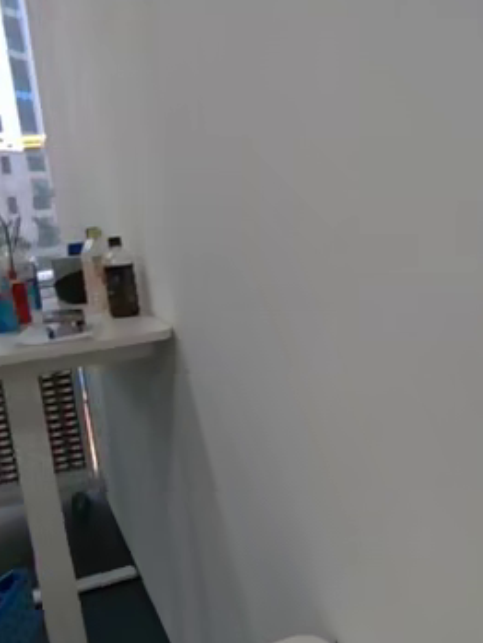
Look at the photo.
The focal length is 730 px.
### please estimate depth for the desk near <23, 338>
(in m) Digits only.
1.50

### Work out whether the spot at pixel <225, 544> or the spot at pixel <78, 303> is the more distant one.
spot at pixel <78, 303>

### Give the depth of the spot at pixel <174, 185> relative to the camera. (in m) Digits only.
1.30

### For the spot at pixel <34, 334> and the spot at pixel <166, 584>, which is farther from the camera?
spot at pixel <166, 584>

### What distance separates the spot at pixel <183, 295> from the camera? (in m) Digits only.
1.36

### how far away is the spot at pixel <87, 126> from the camera in this shot
(in m) Digits only.
2.07

### What's the straight distance from the desk near <23, 338> over to the spot at pixel <183, 295>? (in m) Digits only.
0.37

